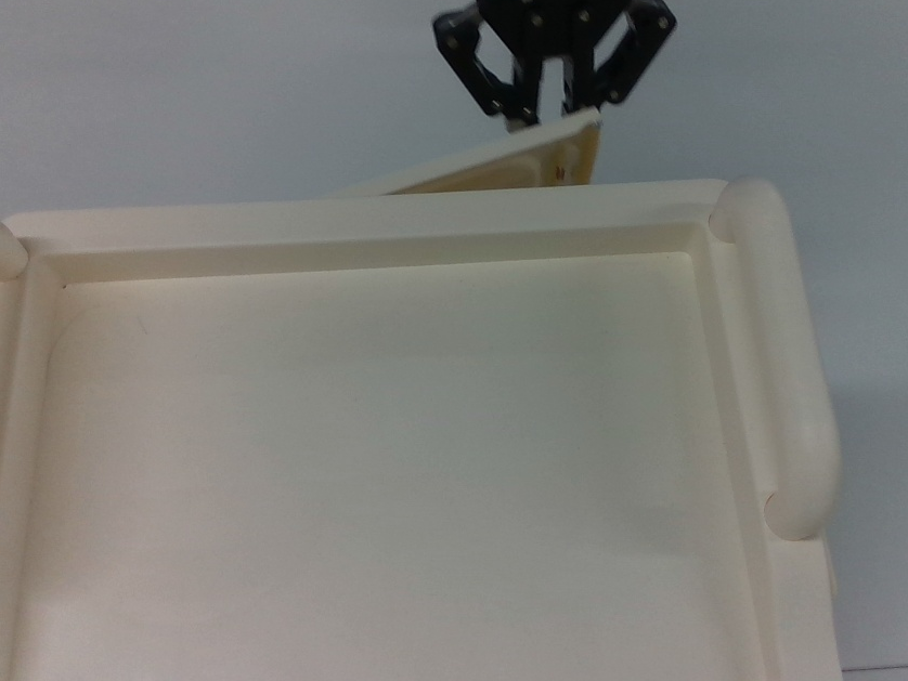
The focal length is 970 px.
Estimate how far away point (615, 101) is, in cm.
55.0
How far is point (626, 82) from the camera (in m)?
0.544
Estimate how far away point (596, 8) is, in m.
0.514
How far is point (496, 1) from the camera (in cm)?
50.3
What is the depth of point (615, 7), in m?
0.516
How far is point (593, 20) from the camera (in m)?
0.509
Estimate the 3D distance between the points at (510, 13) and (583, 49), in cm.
4.4
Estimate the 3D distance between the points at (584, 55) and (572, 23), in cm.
1.9
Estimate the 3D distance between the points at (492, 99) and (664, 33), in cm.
10.1
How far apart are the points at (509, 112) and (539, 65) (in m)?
0.037
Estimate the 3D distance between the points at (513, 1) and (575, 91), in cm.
6.5
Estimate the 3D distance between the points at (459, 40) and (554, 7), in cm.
5.3
